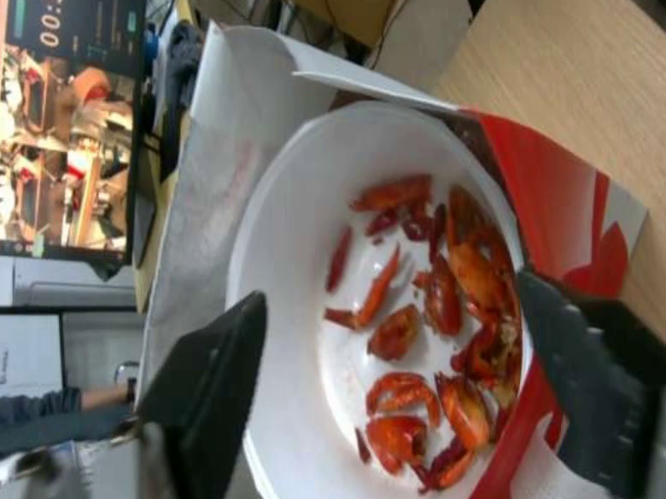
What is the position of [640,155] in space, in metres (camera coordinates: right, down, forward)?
(0.274, -0.063, 0.356)

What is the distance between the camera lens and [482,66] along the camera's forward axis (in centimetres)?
47.5

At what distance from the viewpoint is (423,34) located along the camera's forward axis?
62.62 inches

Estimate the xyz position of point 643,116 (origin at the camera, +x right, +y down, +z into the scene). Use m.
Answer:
(0.275, -0.089, 0.355)

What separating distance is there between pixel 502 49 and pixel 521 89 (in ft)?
0.143

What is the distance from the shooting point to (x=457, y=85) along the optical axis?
1.637 feet

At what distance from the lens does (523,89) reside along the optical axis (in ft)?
1.441

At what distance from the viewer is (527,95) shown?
437mm

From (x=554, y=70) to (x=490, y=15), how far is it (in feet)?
0.313

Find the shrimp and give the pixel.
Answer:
(443, 298)

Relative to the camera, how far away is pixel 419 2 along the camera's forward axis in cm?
161.0

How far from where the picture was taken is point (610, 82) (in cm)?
37.6

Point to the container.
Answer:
(304, 302)

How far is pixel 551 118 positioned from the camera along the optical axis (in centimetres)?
41.7
